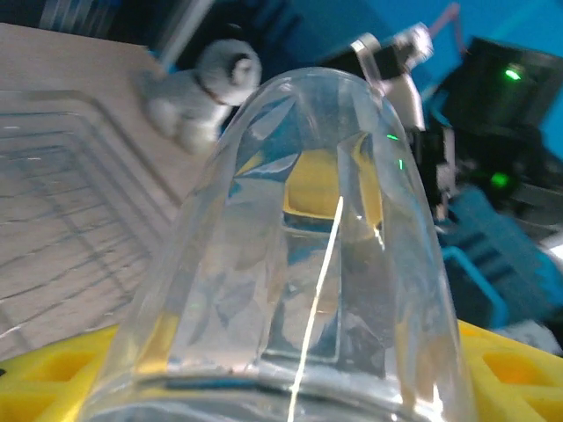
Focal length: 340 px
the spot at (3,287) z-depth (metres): 0.347
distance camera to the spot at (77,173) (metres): 0.484
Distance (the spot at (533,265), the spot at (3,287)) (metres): 0.818
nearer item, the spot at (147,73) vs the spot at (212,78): spot at (212,78)
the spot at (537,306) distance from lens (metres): 0.661
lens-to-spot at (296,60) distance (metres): 0.732
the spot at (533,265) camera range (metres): 0.641
